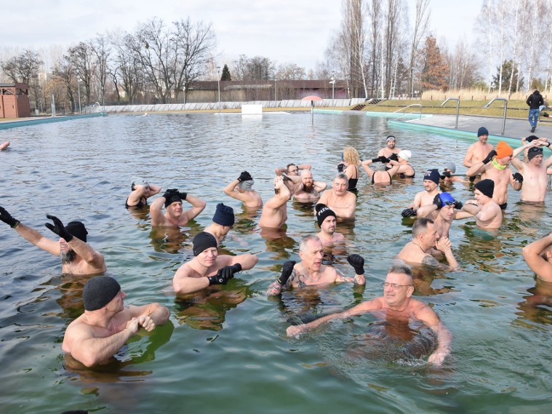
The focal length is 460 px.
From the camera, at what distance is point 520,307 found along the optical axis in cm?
517

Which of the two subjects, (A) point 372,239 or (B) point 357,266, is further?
(A) point 372,239

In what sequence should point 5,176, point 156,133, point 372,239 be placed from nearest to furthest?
point 372,239 < point 5,176 < point 156,133

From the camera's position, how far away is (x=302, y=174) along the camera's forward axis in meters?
9.72

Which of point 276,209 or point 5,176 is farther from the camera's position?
point 5,176

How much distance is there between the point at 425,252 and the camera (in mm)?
6272

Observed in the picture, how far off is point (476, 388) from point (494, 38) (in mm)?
51693

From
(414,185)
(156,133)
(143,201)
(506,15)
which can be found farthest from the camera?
(506,15)

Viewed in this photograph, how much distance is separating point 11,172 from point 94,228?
8.44 meters

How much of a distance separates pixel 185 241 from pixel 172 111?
52476mm

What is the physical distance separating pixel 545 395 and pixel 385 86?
57572 mm

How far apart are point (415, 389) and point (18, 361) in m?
3.61

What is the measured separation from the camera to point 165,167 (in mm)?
15886

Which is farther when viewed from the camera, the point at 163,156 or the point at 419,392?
the point at 163,156

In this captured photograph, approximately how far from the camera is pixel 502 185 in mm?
9166

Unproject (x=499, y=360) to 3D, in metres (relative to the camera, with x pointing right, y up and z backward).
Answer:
(2.01, -1.38, -4.12)

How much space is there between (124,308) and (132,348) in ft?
1.31

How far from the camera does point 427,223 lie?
5.99 m

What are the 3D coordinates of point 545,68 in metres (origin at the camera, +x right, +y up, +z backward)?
(25.66, 13.18, -43.57)

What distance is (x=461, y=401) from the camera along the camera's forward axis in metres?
3.57

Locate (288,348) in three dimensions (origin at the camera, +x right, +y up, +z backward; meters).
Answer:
(0.12, -1.37, -4.47)

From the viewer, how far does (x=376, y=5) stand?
53512 millimetres

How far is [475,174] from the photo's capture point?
1045cm
